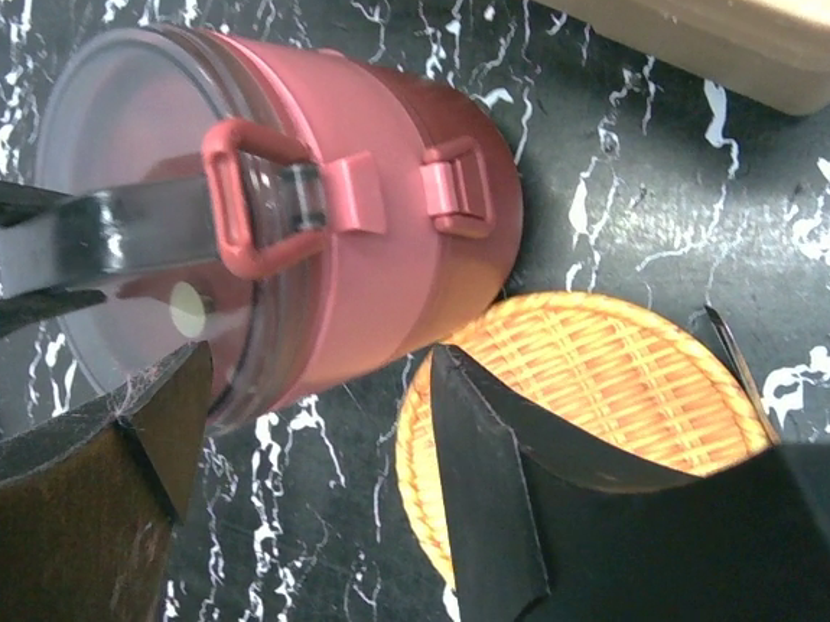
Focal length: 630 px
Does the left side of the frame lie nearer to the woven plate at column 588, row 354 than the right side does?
no
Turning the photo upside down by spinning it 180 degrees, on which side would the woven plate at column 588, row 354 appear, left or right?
left
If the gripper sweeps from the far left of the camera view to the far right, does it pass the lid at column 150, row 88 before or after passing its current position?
before
